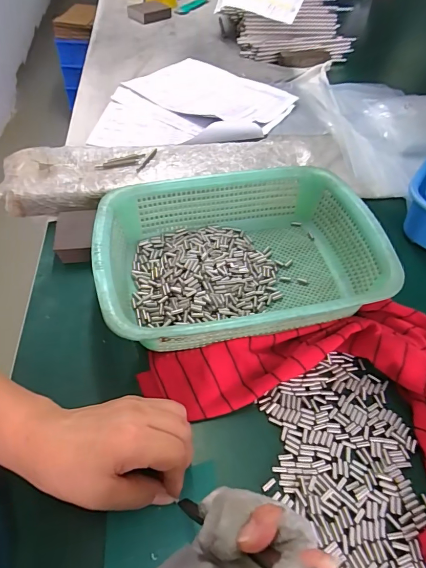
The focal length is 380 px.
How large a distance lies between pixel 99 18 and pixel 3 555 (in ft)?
3.90

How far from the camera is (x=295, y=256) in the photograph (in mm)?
482

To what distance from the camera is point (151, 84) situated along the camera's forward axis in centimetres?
78.1

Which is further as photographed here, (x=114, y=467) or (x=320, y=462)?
(x=320, y=462)

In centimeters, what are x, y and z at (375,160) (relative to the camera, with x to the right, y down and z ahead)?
(27.7, -21.1, 64.4)

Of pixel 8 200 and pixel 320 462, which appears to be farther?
pixel 8 200

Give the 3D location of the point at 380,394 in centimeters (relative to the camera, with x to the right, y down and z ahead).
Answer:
(16.8, 11.1, 37.9)

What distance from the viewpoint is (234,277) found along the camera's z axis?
0.44 metres

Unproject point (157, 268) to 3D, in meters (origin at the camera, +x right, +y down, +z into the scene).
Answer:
(-0.065, -0.018, 0.444)

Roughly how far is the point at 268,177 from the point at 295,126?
0.970ft

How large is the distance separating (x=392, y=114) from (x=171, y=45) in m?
0.56

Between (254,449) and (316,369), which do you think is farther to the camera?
(316,369)

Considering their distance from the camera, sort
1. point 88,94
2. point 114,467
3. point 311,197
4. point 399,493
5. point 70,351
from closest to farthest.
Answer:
1. point 114,467
2. point 399,493
3. point 70,351
4. point 311,197
5. point 88,94

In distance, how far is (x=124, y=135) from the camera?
0.66 metres

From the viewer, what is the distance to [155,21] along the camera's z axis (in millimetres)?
1001

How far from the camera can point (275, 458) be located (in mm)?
335

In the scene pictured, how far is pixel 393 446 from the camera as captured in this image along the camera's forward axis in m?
0.35

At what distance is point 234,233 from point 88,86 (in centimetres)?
50.0

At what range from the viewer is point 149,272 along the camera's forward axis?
0.44 m

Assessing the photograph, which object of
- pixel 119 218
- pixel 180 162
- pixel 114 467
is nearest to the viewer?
pixel 114 467

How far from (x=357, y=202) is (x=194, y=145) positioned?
0.27 meters

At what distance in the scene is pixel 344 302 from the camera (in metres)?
0.35

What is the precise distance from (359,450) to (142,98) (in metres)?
0.69
